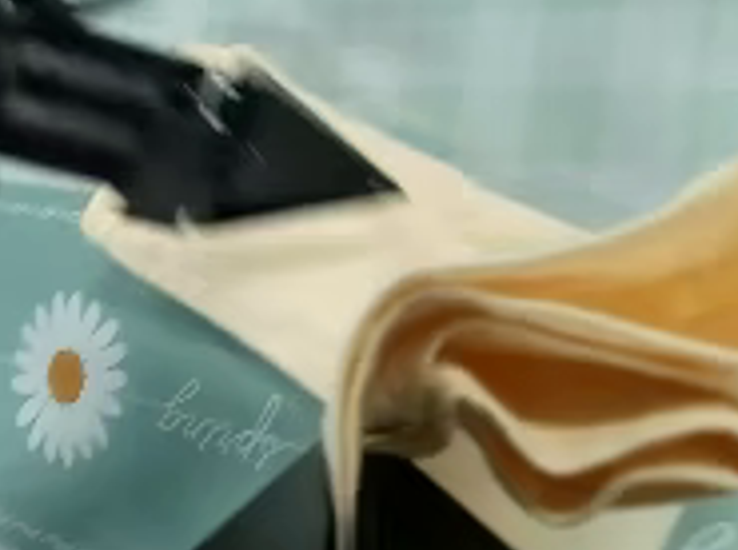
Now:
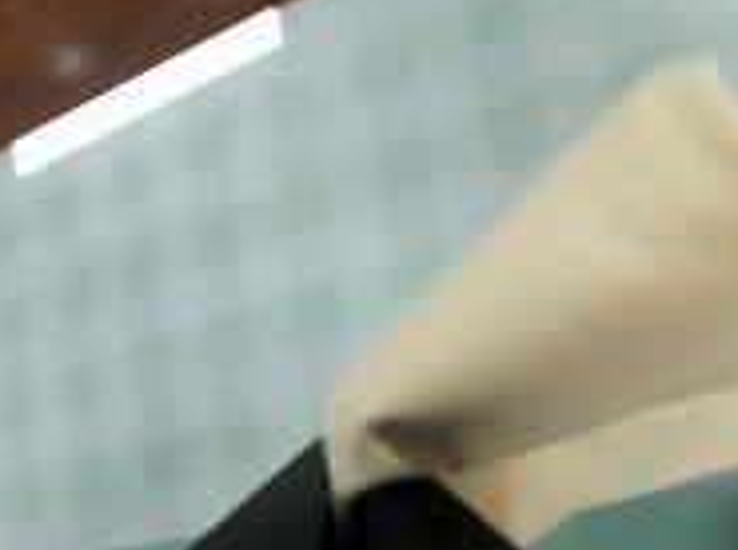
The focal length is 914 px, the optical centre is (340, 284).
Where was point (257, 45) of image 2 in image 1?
out of view
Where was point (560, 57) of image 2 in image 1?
out of view
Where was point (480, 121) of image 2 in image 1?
out of view
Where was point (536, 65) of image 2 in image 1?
out of view
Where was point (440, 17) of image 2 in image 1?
out of view
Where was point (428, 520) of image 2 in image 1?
on the gripper
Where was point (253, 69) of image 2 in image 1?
out of view
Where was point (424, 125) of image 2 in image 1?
out of view
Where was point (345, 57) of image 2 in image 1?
out of view
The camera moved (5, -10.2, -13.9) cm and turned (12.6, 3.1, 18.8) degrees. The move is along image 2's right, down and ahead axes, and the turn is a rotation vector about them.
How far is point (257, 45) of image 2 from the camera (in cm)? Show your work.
In image 1: out of view, so can't triangulate
Estimated depth ~ 68.8 cm
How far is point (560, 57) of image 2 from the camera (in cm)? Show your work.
In image 1: out of view, so can't triangulate
Estimated depth ~ 55.9 cm
